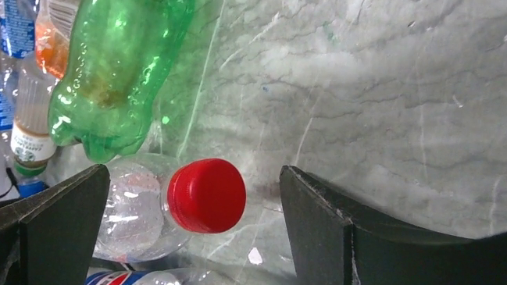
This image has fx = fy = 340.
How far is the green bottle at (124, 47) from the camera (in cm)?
18.3
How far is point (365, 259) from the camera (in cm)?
6.9
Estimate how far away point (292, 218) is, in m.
0.127
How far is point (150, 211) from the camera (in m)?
0.184
